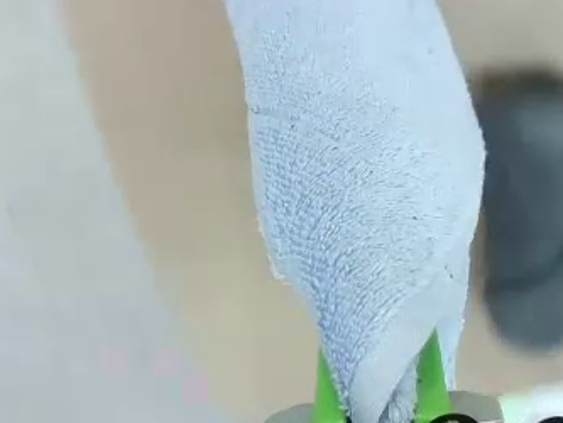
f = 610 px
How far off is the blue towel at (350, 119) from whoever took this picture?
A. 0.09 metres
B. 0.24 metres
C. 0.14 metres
C
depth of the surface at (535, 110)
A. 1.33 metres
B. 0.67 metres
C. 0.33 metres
C
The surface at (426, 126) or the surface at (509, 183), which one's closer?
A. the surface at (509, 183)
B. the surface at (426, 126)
B
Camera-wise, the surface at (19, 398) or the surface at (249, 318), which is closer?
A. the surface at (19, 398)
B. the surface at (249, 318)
B
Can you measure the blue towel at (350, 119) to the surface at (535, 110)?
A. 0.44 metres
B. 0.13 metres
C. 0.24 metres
C
